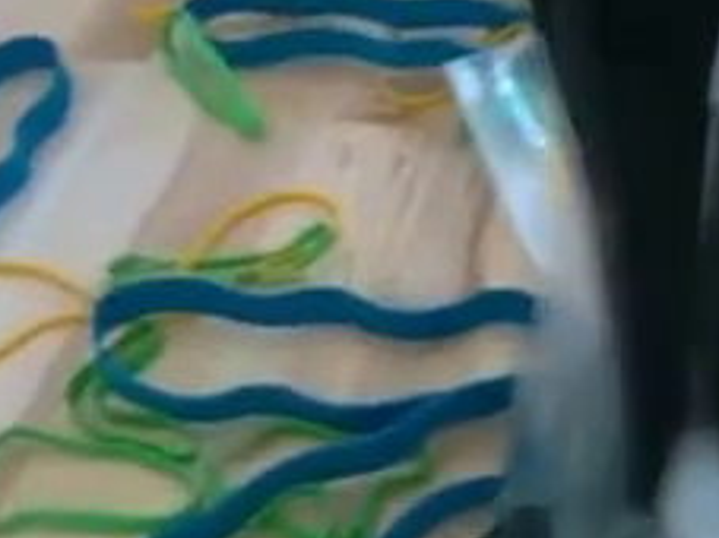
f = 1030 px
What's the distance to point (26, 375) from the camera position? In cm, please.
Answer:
~36.6 cm.
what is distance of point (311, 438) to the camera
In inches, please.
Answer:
~13.0 in.
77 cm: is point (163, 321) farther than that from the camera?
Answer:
No.
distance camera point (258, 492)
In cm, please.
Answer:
~31.1 cm.
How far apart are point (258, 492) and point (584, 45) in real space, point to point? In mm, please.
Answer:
~228 mm.
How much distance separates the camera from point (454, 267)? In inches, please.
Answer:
~14.7 in.
